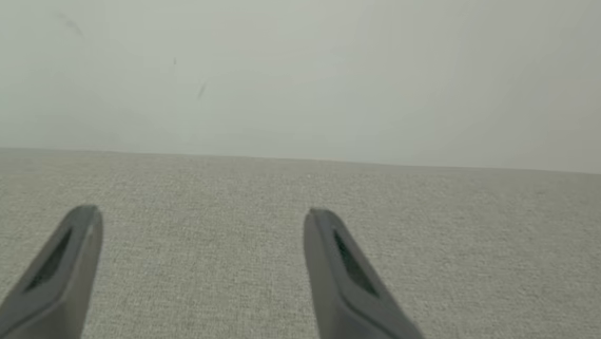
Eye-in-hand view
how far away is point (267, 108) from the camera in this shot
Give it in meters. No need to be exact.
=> 0.62 m
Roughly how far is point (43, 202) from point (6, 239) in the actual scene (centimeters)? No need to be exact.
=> 5 cm
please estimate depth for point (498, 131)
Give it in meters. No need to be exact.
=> 0.65 m
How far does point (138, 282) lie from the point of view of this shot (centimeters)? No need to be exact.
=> 26 cm
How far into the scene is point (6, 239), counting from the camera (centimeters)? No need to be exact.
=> 28 cm
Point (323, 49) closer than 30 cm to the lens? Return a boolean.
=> false
